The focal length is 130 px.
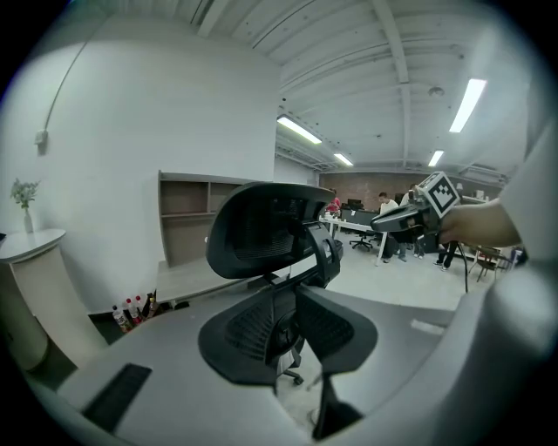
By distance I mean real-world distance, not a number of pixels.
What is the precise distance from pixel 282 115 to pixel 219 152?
1.595 meters

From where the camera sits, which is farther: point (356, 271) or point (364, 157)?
point (364, 157)

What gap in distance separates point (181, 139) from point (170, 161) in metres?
0.177

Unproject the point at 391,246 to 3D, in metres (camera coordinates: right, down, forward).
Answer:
(2.606, 0.584, 2.578)

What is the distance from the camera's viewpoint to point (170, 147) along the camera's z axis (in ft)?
2.174

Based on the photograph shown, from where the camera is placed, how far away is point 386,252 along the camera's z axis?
8.768ft

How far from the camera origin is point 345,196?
5.271m

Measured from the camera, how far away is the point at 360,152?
376.0 cm

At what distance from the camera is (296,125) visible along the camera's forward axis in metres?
2.076

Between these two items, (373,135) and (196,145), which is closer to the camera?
(196,145)

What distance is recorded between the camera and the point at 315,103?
74.50 inches

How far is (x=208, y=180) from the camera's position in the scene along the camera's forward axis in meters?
0.894

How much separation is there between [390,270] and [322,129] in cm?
356.6

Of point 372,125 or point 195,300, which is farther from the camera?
point 372,125

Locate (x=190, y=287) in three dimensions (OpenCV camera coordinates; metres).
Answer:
(-0.487, 0.351, 0.579)

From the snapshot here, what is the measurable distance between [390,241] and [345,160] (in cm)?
288.5

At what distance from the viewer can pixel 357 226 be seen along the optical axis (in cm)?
253.0

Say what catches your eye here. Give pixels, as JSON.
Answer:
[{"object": "headrest", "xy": [262, 230]}]
